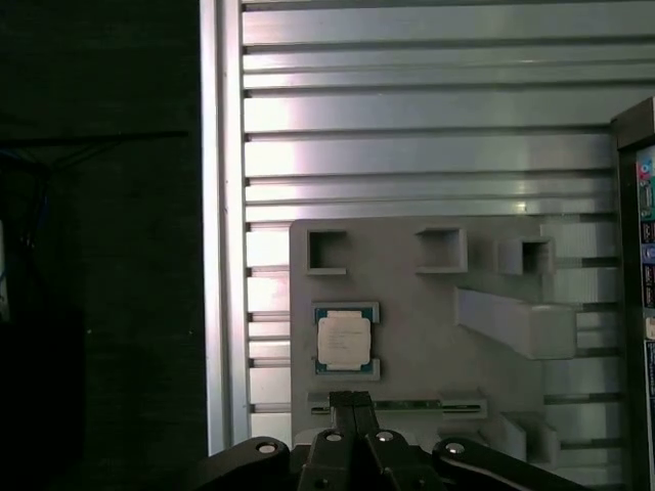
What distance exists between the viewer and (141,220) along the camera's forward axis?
1.21 meters

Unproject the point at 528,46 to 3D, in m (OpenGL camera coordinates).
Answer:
(0.183, 0.183, -0.362)

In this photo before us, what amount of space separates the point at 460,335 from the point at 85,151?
117.0cm

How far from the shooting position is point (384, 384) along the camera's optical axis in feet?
1.14

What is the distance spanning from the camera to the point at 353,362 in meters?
0.33

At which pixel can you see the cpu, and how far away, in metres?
(344, 340), 0.334 metres

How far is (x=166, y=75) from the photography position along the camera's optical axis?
121.9 centimetres

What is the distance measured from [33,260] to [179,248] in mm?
441

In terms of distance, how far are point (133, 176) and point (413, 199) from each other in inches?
42.96

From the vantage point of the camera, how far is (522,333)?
21.4 centimetres

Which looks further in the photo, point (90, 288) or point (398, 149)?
point (90, 288)

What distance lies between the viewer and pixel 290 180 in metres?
0.36

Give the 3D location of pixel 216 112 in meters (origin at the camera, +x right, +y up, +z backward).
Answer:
(-0.097, 0.123, -0.362)

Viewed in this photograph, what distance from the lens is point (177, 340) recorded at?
118.9 centimetres

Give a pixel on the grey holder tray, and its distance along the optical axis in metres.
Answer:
(409,306), 0.350 metres

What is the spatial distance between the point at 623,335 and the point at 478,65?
0.27m

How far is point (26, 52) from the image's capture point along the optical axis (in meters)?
1.23

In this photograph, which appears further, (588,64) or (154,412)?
(154,412)

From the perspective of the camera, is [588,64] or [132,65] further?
[132,65]
